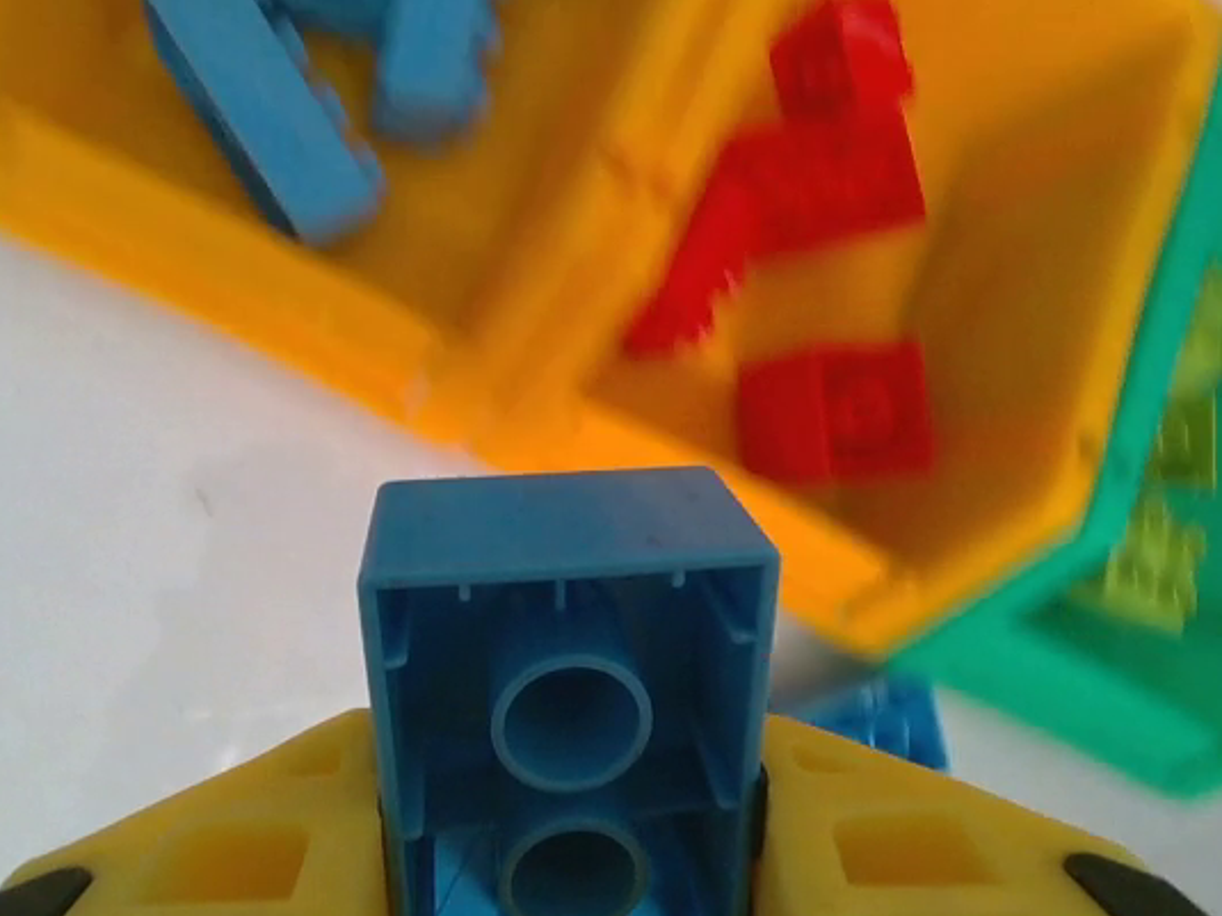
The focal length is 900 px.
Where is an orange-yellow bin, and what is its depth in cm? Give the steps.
Pixel: (1040, 332)
Edges: (99, 269), (1150, 269)
Size in pixels = 1150 - 99 = 1051 px
Real size ≈ 23.0 cm
Distance = focal length × real size / size in pixels = 900 × 23.0 / 1051 = 19.7 cm
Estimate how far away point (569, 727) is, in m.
0.079
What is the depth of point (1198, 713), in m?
0.259
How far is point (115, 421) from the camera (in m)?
0.207
